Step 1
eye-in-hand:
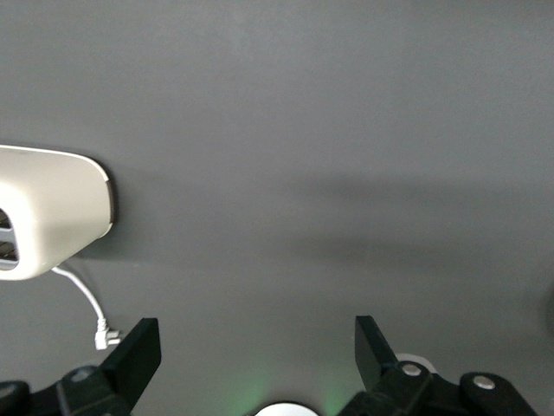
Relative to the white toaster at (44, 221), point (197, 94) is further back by 76 millimetres.
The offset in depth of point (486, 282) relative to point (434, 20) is 110 millimetres.
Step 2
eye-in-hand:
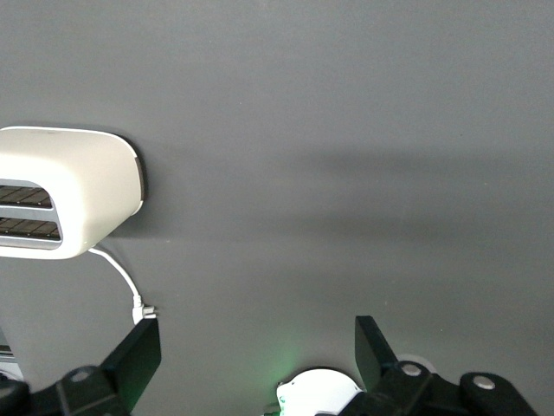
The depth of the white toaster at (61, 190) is 361 millimetres.
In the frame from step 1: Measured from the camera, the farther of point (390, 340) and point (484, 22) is point (390, 340).
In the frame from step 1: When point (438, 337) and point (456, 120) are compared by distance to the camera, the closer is point (456, 120).
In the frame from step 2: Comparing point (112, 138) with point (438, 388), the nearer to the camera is point (438, 388).
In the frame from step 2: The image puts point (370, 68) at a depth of 428 millimetres.
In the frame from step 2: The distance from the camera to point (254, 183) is 506 millimetres.
